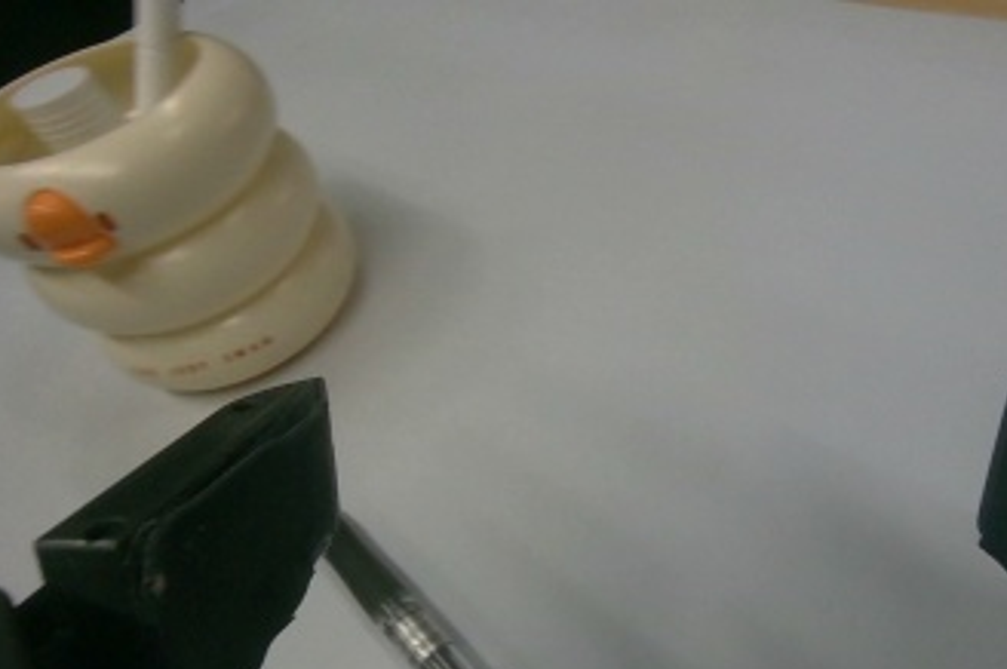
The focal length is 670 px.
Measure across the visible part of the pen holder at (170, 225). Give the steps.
Real size ~ 12.3 cm
Edges: (58, 61), (235, 381)
Size in the image = sqrt((235 - 58)**2 + (381 - 61)**2) = 366 px
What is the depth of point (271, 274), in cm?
23.1
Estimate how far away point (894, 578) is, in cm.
17.1
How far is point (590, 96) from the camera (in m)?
0.34
